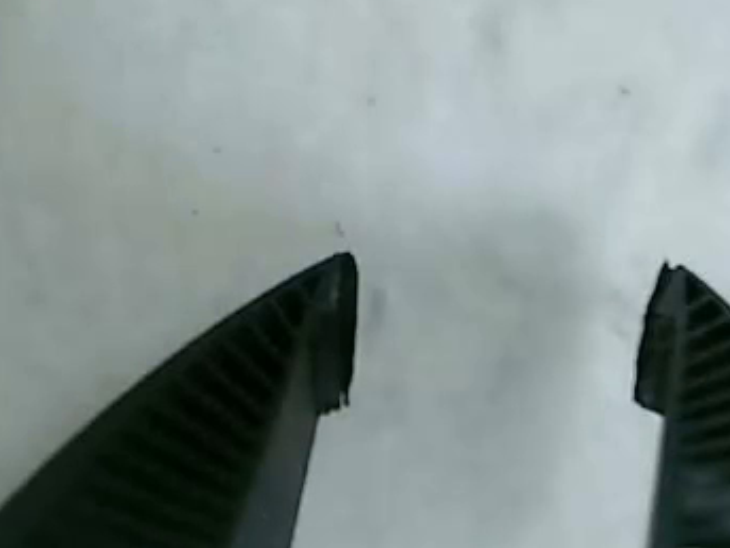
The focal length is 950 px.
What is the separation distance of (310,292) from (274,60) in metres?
0.06

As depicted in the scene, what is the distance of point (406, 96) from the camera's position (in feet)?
0.58

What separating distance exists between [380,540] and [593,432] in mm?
45

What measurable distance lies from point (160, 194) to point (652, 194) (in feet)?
0.31

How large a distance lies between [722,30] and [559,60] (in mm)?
34

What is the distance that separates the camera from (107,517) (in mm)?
95

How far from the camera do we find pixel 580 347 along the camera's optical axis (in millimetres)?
183

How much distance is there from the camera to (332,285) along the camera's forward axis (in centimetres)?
13.0

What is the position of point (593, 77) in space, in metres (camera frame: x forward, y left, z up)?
(0.180, -0.044, 0.038)

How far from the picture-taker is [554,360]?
0.18 m

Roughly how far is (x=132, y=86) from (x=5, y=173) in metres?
0.03

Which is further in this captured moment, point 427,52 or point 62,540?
point 427,52

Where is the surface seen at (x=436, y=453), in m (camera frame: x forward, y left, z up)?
(0.182, -0.013, -0.033)

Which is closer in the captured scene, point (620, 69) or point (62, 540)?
point (62, 540)

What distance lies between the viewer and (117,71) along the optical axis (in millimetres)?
168

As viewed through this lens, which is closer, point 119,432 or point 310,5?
point 119,432

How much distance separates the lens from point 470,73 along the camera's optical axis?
17.7 centimetres

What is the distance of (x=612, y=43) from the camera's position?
18.0 cm

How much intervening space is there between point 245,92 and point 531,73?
0.05m

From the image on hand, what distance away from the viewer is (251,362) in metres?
0.12

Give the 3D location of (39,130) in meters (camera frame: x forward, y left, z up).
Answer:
(0.167, 0.056, 0.025)
